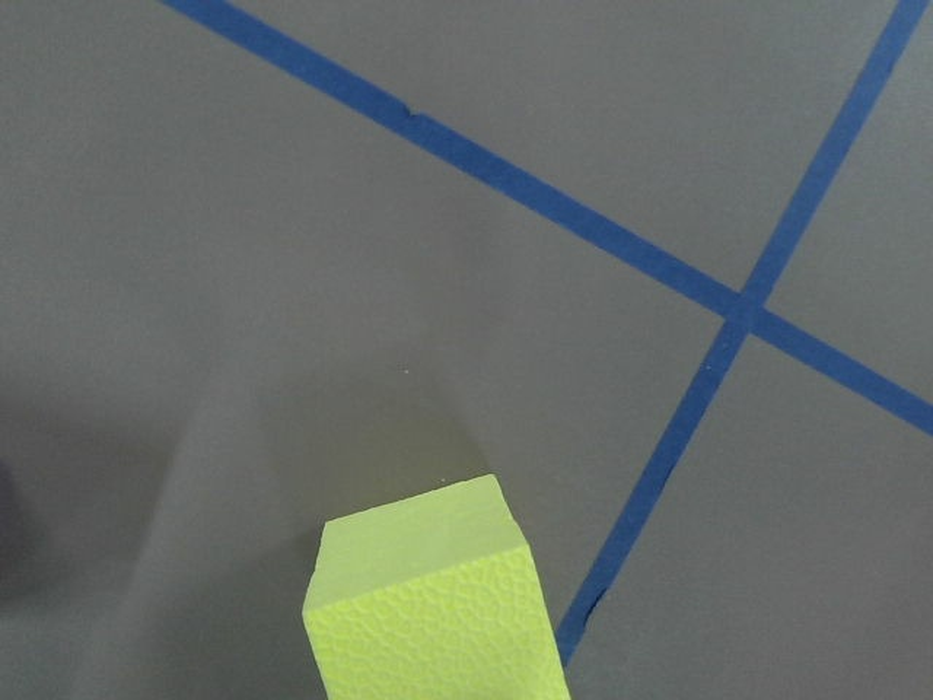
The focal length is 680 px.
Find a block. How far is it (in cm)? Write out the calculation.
Position in the image: (426, 608)
Opposite edges: (311, 643), (538, 584)
Size in pixels = sqrt((538 - 311)**2 + (643 - 584)**2) = 235 px
Real size ~ 5.7 cm
Depth = focal length * real size / size in pixels = 680 * 5.7 / 235 = 16.5 cm
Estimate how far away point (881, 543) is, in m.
0.25
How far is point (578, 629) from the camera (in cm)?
24.4
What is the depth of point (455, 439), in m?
0.23
